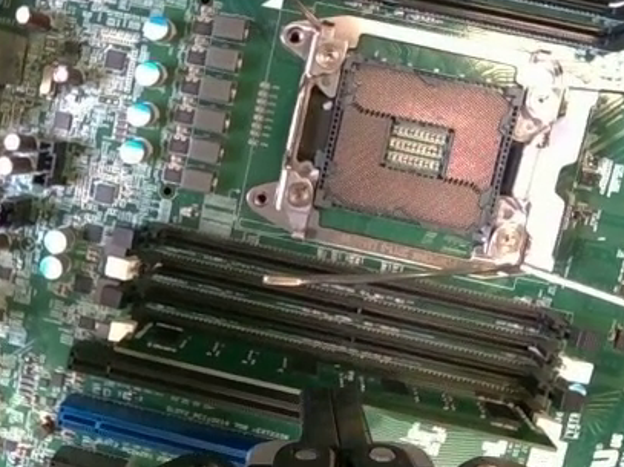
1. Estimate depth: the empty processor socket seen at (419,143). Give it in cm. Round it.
20 cm
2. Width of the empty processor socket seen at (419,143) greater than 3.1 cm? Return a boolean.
true
